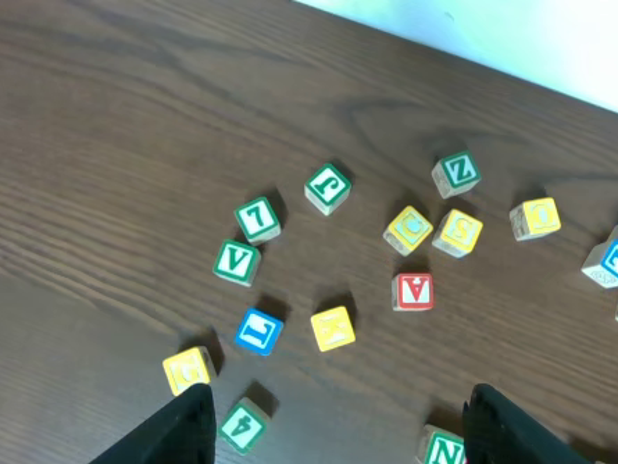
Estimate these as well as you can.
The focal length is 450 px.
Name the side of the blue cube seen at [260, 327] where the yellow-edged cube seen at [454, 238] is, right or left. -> right
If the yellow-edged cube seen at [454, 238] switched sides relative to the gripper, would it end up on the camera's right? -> no
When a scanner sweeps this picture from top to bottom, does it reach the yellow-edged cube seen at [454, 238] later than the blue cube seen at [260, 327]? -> no
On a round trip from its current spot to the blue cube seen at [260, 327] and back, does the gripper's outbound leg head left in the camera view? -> yes
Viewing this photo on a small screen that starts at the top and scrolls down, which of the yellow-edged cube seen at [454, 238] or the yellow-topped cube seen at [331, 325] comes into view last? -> the yellow-topped cube
